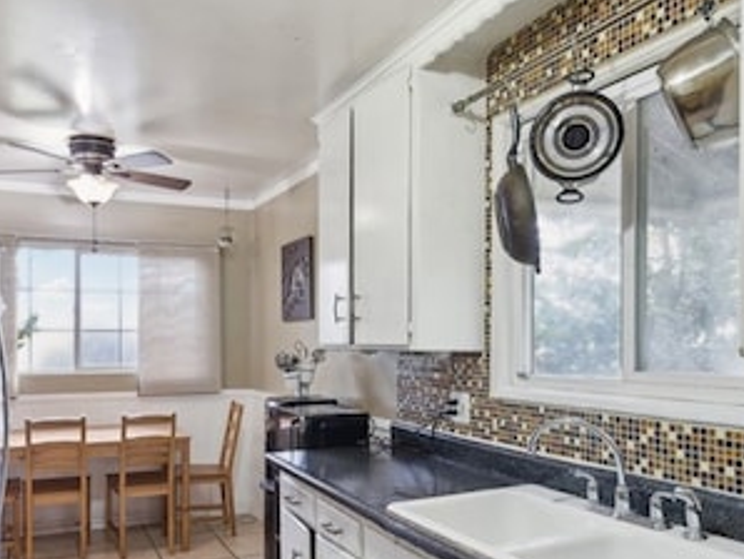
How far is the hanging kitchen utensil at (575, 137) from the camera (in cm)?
184.5
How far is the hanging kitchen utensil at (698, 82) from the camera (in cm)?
142.6
